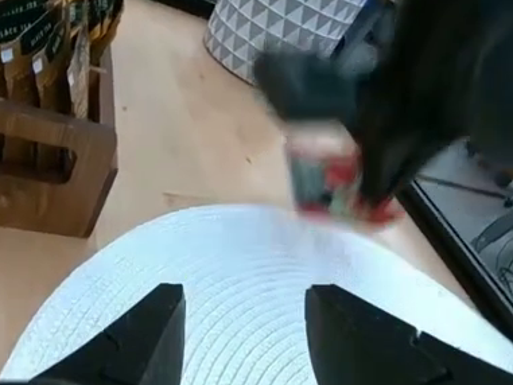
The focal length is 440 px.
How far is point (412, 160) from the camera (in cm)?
22.7
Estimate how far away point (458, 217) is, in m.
2.535
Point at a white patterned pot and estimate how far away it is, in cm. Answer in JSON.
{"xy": [295, 10], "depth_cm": 38.2}
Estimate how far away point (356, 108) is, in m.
0.206
